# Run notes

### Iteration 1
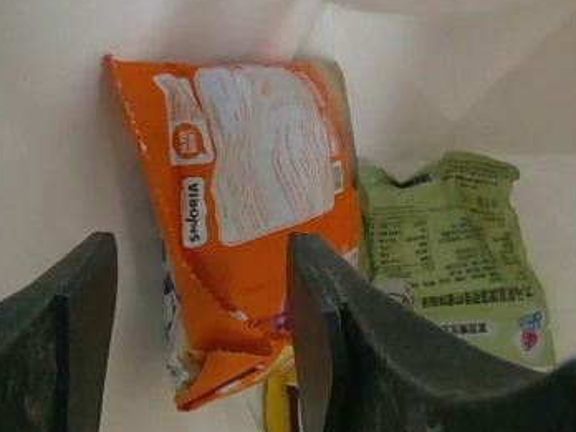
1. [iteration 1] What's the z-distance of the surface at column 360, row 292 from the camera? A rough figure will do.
106 mm
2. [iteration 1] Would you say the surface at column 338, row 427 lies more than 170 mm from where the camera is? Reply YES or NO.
NO

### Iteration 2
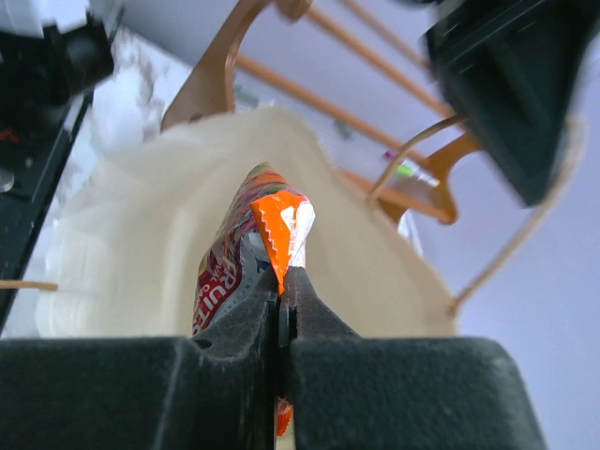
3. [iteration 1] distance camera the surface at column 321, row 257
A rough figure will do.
124 mm

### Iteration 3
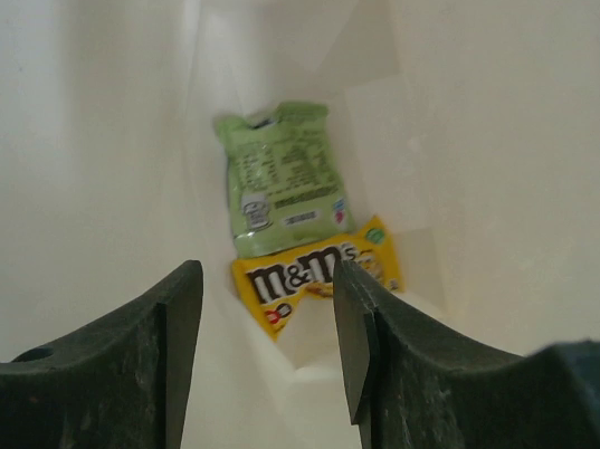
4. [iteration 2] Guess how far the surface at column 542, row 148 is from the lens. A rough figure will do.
170 mm
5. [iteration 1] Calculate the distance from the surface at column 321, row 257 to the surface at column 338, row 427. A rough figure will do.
40 mm

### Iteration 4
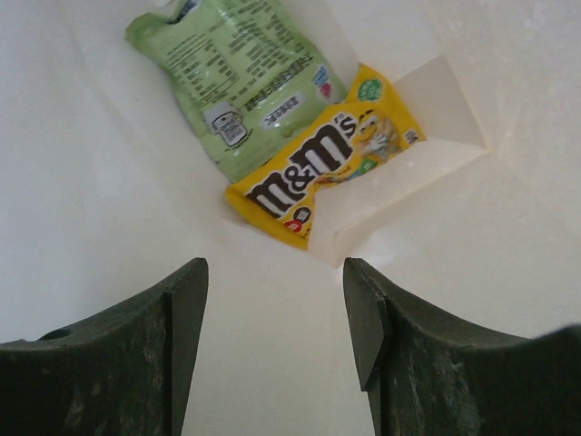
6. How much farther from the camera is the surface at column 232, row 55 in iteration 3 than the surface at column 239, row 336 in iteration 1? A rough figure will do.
107 mm
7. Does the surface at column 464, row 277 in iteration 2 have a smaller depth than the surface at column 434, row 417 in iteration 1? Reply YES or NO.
NO
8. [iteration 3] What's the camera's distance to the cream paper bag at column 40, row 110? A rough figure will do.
233 mm
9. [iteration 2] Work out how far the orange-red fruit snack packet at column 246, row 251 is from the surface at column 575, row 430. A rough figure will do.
698 mm
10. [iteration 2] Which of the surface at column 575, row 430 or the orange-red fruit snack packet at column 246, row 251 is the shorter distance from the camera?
the orange-red fruit snack packet at column 246, row 251
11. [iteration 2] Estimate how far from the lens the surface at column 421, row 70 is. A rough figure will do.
692 mm
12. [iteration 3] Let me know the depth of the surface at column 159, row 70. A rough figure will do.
280 mm
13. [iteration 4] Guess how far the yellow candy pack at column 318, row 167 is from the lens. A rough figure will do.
234 mm
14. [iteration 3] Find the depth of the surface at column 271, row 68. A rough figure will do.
338 mm
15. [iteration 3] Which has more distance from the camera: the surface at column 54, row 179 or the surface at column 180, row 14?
the surface at column 180, row 14
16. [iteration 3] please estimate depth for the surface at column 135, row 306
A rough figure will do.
100 mm
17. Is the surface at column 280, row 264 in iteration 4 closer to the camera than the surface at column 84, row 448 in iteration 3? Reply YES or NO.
NO
